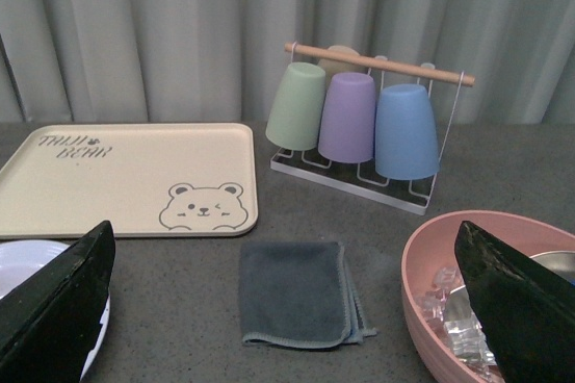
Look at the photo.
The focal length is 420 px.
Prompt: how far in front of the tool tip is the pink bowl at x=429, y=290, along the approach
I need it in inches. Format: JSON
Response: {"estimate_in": 7.8}

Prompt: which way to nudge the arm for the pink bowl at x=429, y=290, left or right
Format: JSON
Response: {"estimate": "right"}

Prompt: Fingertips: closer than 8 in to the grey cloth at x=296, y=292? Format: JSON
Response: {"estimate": false}

